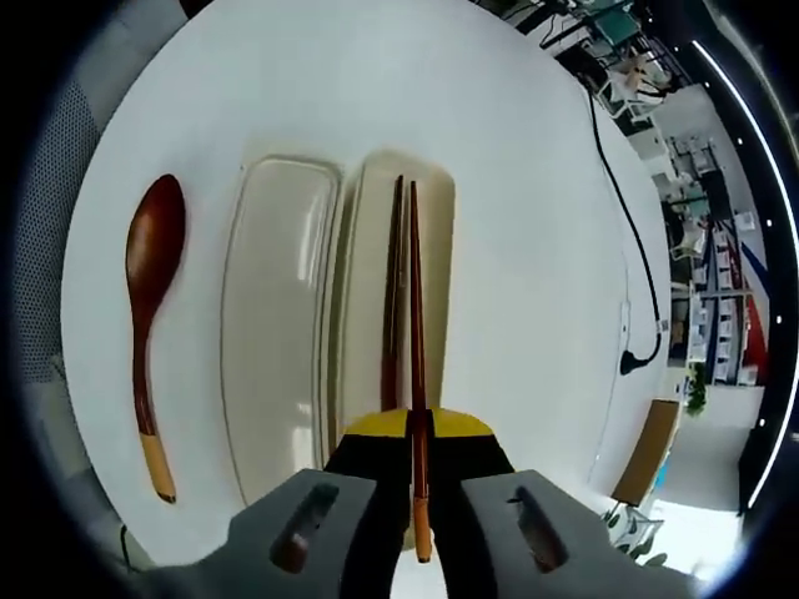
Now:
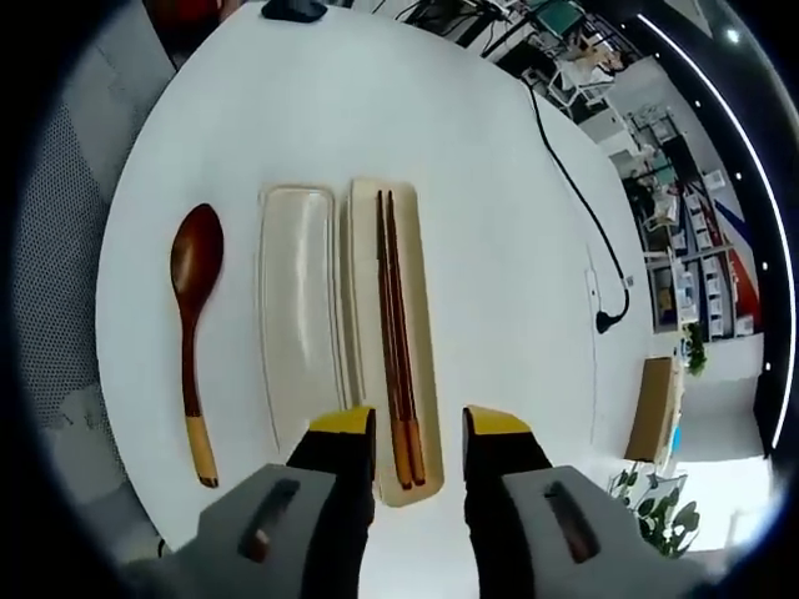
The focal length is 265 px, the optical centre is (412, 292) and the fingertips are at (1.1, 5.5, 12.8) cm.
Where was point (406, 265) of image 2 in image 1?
[427, 273]
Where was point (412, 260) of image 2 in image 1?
[435, 268]
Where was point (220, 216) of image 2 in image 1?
[185, 191]
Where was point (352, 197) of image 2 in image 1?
[364, 177]
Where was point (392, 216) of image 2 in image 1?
[414, 211]
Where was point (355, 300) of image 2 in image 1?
[346, 307]
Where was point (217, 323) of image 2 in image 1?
[176, 324]
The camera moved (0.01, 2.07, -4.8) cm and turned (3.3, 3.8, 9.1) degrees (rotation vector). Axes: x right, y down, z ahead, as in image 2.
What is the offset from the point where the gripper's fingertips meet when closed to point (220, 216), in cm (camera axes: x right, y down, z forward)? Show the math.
Same point in image 1: (185, 191)
Lens distortion: too large to triangulate
Estimated depth: about 14.1 cm
Right of the camera: about -13.2 cm
Down from the camera: about -5.2 cm
Offset = (right, down, depth) - fingertips = (-13.2, -5.2, 14.1) - (1.1, 5.5, 12.8) = (-14.3, -10.7, 1.3) cm
Between the fingers? no
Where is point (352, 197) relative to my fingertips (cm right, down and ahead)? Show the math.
Same point in image 1: (364, 177)
Lens distortion: small
With the camera's turn undone = (364, 177) rotated by (-3.3, -3.8, -9.1) degrees = (331, 203)
Shift in x = 331 - 352 = -21 px
Pixels from centre = 331 - 412 = -81 px
Depth = (focal length * move right - pixels from centre * move ahead) / shift = (265 * 0.01 - (-81) * (-4.8)) / (-21) = (2.65 - 388.8) / (-21) = -386.15 / (-21) = 18.4 cm
Right of the camera: about -4.4 cm
Down from the camera: about -7.0 cm
Offset = (right, down, depth) - fingertips = (-4.4, -7.0, 18.4) - (1.1, 5.5, 12.8) = (-5.5, -12.5, 5.6) cm
Between the fingers? no
